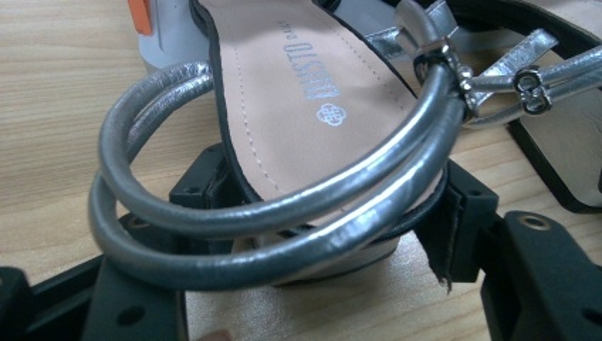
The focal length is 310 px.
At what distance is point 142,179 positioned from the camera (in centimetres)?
12.0

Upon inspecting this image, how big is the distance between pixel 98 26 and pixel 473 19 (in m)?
0.203

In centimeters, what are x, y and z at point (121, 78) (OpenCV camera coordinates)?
(-8.6, -4.4, 14.7)

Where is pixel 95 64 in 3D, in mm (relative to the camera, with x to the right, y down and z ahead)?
(-101, -52, 151)

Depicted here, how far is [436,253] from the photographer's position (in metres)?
0.080

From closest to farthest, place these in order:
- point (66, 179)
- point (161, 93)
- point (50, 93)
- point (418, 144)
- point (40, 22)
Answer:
1. point (418, 144)
2. point (161, 93)
3. point (66, 179)
4. point (50, 93)
5. point (40, 22)

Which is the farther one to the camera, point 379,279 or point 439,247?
point 379,279

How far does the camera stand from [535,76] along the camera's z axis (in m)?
0.096

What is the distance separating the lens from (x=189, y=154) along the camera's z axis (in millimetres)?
128

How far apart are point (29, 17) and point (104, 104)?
0.272 ft

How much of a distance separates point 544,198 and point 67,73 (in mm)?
225

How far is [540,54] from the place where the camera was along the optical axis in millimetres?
124

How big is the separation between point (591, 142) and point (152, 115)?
19.6 cm

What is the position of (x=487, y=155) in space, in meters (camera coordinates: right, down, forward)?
(0.086, -0.007, 0.141)

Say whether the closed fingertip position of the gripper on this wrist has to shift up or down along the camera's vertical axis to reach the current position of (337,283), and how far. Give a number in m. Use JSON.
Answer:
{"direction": "down", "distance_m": 0.037}

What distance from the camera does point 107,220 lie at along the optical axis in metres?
0.066

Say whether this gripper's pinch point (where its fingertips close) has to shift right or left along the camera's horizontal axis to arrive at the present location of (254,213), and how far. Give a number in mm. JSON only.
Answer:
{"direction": "left", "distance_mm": 18}

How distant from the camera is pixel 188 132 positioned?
0.134 metres

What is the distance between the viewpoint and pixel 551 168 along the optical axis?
0.436 feet

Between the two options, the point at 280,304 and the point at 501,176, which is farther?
the point at 501,176

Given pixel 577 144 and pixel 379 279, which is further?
pixel 577 144

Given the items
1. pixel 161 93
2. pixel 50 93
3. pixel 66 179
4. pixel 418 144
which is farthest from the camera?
pixel 50 93

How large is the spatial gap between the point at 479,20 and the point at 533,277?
0.499ft

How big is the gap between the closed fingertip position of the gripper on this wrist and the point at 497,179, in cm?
8.0

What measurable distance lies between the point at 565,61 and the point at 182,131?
13.9 centimetres

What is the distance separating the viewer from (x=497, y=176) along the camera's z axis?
13.5 centimetres

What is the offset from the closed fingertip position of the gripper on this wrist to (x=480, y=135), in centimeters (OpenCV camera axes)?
(7.6, -1.9, 3.6)
